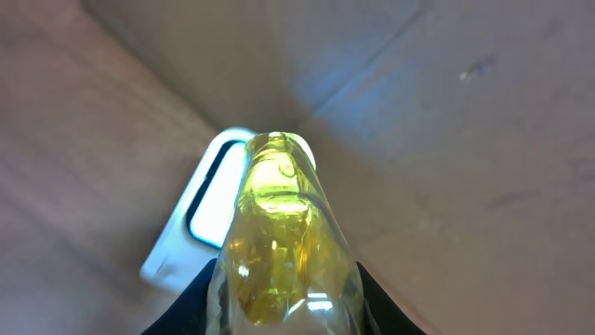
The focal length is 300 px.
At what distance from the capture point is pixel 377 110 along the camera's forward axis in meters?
0.225

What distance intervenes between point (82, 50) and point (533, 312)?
497 mm

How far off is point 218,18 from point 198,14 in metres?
0.025

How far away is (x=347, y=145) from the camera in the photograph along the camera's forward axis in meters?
0.263

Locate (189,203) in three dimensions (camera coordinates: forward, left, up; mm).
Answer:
(215, 76, -27)

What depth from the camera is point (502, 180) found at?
21.0 centimetres

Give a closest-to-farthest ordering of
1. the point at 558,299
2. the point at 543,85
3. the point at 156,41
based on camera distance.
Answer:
1. the point at 543,85
2. the point at 558,299
3. the point at 156,41

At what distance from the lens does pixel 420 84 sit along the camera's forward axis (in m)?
0.196

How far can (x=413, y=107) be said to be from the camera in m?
0.209

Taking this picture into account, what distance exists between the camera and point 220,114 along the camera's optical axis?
12.85 inches

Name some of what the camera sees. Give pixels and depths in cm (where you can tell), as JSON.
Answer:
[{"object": "white scanner", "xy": [201, 219], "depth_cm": 21.6}, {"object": "bottle", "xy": [278, 251]}]

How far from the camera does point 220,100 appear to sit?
31.1 centimetres

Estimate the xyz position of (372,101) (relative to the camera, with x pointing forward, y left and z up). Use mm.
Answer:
(223, -57, 48)

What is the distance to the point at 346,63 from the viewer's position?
214 millimetres

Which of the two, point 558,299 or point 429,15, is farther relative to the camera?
point 558,299

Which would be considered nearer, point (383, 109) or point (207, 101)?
point (383, 109)

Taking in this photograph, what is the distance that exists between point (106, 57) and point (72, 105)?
0.066 meters
